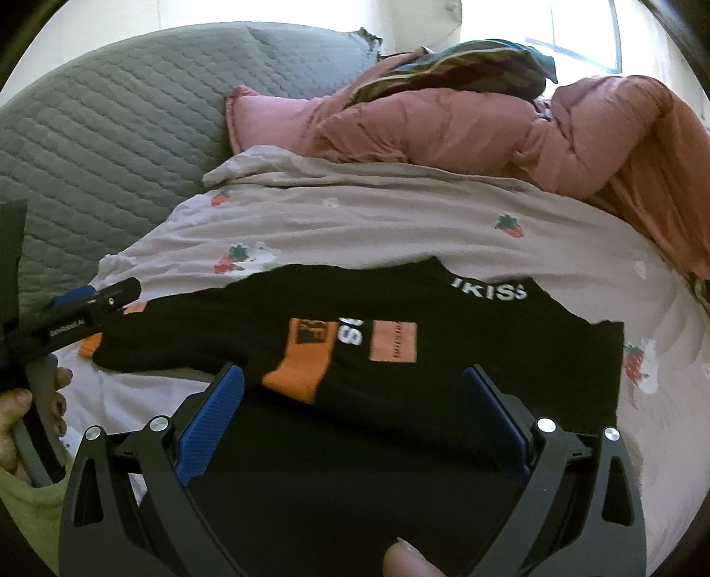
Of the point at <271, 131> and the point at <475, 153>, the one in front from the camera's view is the point at <475, 153>.
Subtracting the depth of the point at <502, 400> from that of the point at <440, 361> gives 0.146 m.
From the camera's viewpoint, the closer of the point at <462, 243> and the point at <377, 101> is the point at <462, 243>.
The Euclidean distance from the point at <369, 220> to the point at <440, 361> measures 0.263 m.
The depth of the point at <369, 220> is 0.417 m.
